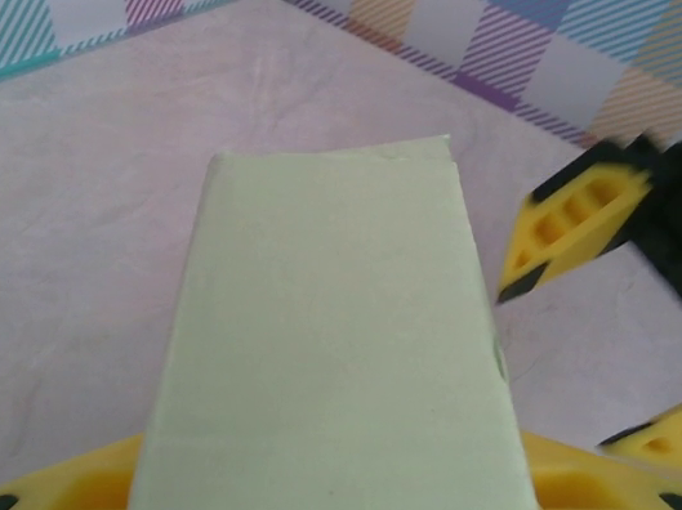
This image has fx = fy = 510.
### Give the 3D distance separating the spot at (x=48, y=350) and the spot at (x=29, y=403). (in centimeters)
roughly 3.1 cm

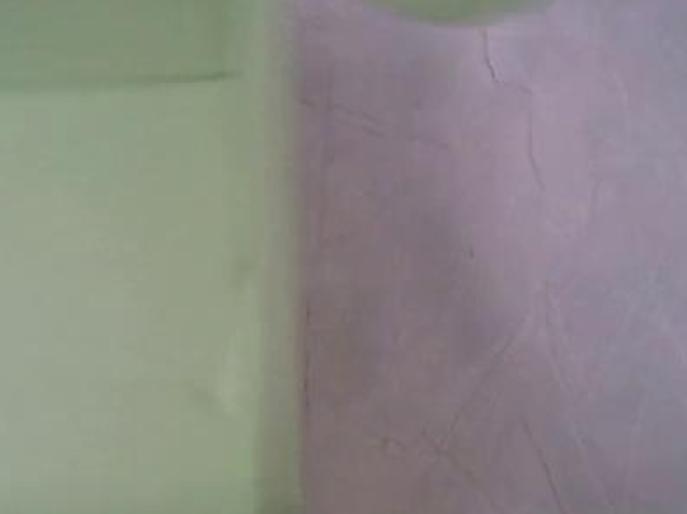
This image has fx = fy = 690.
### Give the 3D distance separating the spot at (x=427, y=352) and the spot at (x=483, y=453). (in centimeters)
roughly 2.1 cm

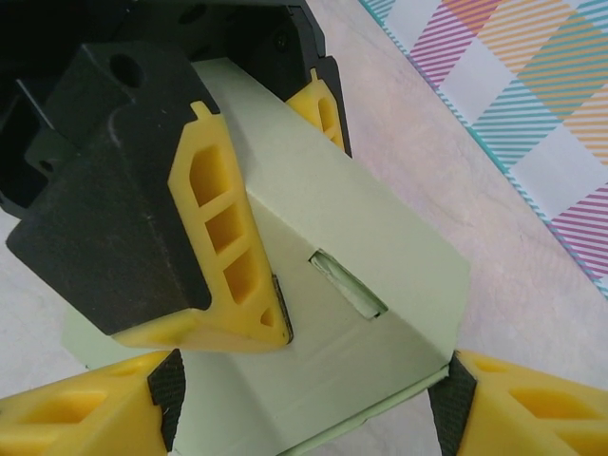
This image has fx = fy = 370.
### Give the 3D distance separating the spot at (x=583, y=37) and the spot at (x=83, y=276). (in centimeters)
roughly 55.0 cm

